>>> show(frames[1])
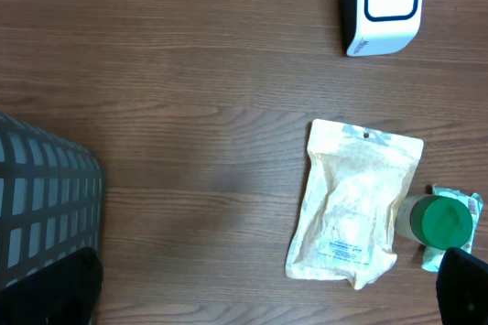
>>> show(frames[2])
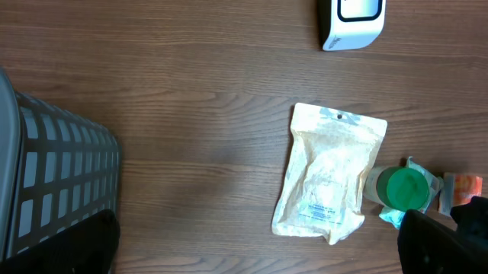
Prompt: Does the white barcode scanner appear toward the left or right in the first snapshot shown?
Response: right

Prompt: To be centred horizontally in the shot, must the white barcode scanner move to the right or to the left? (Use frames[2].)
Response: left

